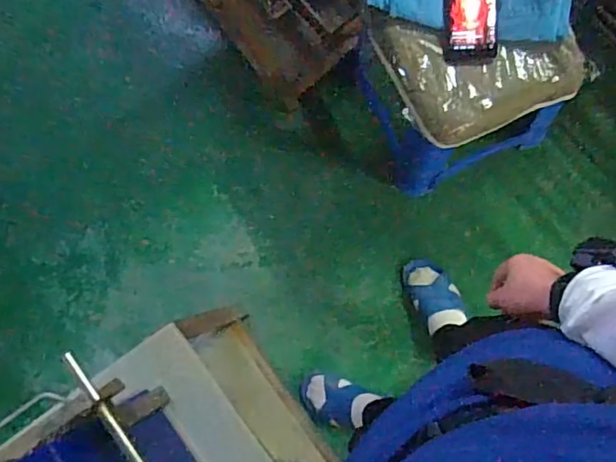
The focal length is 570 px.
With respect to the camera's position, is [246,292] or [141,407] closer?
[141,407]

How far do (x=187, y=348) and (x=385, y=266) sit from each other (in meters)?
0.580

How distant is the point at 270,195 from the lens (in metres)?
1.397

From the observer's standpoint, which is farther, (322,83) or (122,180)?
(122,180)

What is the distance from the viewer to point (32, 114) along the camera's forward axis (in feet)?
4.749

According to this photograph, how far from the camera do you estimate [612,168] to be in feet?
4.260

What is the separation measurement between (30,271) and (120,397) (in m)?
0.757

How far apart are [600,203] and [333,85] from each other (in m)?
0.699

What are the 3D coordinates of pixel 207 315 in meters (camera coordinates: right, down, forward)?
(-0.202, 0.174, 1.214)

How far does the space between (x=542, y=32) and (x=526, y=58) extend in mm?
47

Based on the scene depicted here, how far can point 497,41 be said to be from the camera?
2.975 feet

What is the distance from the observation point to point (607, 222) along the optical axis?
131.9cm

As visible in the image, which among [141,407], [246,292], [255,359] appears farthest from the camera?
[246,292]

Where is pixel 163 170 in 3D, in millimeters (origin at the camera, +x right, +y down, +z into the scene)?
(-344, -146, 1442)

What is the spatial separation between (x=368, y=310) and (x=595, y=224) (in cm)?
58.4

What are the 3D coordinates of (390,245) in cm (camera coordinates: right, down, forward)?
(19.3, 3.4, 132.3)

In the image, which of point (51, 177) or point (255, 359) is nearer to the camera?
point (255, 359)

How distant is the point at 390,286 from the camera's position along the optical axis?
1.329 m

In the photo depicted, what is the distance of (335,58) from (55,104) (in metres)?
0.681

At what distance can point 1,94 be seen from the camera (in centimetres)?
144.5

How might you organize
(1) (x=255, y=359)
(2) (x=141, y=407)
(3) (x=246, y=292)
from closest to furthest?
1. (2) (x=141, y=407)
2. (1) (x=255, y=359)
3. (3) (x=246, y=292)

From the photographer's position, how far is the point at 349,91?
128.9 cm

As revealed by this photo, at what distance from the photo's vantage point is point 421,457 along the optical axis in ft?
1.166
